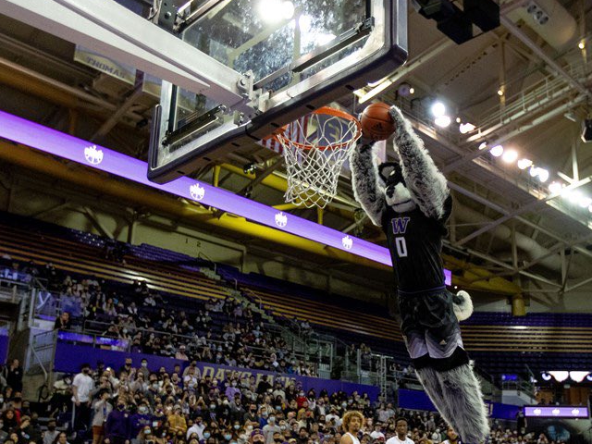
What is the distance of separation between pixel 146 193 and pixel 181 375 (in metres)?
6.67

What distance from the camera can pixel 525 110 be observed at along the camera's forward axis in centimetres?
1765

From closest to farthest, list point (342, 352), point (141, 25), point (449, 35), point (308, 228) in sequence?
point (141, 25), point (449, 35), point (308, 228), point (342, 352)

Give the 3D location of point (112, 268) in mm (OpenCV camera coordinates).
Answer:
(-5502, 1416, 20715)

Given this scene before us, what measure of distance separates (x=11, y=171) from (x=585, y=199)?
18.2 meters

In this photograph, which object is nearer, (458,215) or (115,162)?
(115,162)

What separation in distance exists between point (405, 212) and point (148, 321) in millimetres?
15851

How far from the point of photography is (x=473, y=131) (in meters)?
18.8

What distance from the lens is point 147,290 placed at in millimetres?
20178

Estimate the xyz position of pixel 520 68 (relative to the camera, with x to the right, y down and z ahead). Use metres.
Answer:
(6.49, -4.42, 19.73)

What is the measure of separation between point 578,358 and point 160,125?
28753mm

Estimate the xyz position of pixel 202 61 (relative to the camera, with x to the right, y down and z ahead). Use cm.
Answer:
(-49, -84, 366)

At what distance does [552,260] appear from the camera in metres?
31.0

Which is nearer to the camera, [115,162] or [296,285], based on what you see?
[115,162]

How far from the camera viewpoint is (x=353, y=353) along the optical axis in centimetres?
2179

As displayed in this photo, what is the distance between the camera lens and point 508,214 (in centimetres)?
2305

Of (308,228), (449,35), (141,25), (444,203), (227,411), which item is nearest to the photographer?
(444,203)

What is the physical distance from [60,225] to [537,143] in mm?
15676

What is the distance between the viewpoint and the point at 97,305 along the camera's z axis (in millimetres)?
17351

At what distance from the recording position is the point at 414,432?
1775 centimetres

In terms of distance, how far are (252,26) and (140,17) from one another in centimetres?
68

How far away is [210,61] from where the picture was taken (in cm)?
368
